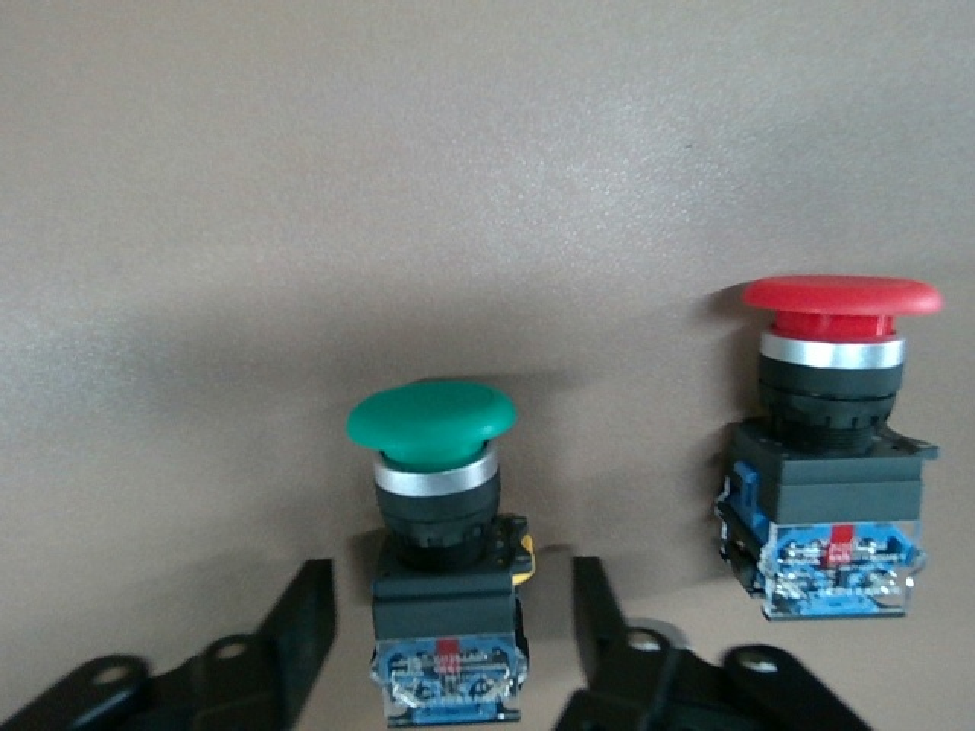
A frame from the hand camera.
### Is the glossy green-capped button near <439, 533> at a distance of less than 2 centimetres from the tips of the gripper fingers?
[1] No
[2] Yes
[1]

